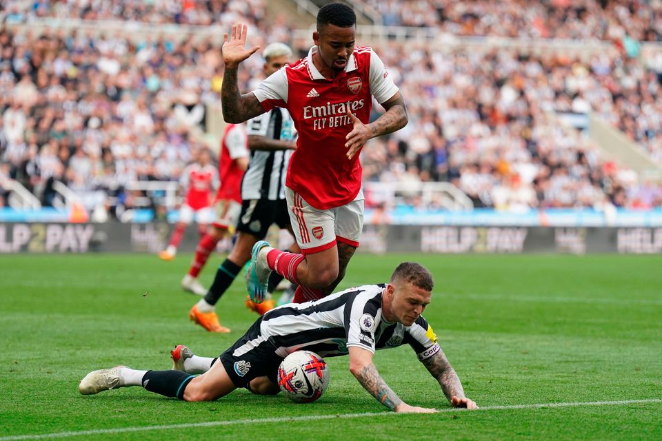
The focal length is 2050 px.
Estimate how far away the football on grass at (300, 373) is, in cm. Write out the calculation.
Edges: (303, 350), (303, 402)
Real span ≈ 30.5 cm
Span in the image = 402 - 350 = 52 px
Depth = focal length · real span / span in the image = 2050 · 30.5 / 52 = 1202.4 cm
